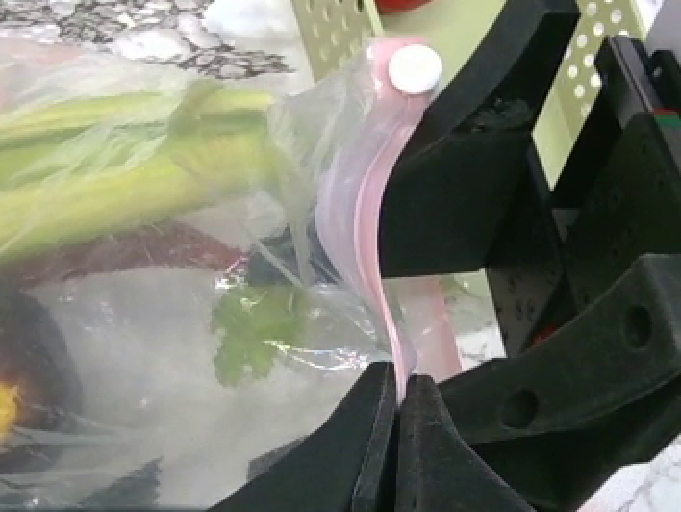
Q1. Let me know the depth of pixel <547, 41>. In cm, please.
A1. I'd say 17.9 cm.

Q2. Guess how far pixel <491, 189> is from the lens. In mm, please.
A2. I'd say 216 mm.

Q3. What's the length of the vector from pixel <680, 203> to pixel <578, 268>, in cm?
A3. Estimated: 4.3 cm.

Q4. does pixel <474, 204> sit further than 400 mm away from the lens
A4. No

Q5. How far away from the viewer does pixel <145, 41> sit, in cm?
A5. Its depth is about 41.3 cm.

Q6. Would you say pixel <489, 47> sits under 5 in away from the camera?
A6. No

